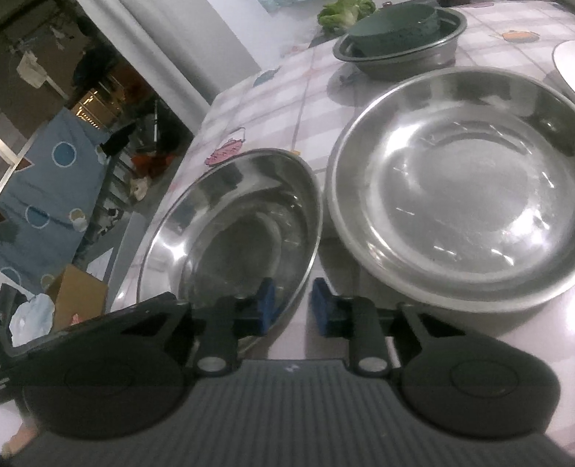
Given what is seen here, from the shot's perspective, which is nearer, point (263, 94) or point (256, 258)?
point (256, 258)

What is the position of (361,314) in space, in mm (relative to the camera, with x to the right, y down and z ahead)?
(24, 26, 84)

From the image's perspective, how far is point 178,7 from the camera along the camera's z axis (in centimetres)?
115.0

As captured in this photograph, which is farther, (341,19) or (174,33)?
(174,33)

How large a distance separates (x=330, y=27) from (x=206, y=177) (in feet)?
1.793

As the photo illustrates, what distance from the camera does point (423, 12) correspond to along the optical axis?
22.3cm

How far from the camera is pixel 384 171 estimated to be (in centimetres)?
19.3

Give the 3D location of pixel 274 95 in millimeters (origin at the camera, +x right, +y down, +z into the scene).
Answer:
(-21, -221, 399)

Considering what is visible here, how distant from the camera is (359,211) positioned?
0.170 metres

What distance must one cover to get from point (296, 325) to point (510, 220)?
0.509 ft

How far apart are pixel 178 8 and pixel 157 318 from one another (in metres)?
1.887

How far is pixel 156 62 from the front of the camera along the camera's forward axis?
1.217 metres

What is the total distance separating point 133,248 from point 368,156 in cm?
69.5

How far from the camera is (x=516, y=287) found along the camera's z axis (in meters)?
0.099

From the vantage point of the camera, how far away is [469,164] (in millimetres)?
162

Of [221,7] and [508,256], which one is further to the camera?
[221,7]

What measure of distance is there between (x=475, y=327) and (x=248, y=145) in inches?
12.77

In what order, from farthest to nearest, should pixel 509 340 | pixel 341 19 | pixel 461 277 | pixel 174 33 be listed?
pixel 174 33
pixel 341 19
pixel 461 277
pixel 509 340

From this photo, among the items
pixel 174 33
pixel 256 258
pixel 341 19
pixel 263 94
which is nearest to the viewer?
pixel 256 258

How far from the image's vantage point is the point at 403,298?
148mm

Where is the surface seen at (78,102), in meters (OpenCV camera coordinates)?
(-1.934, -1.167, 1.745)

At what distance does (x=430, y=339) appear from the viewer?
0.063m

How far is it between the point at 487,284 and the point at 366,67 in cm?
24.9
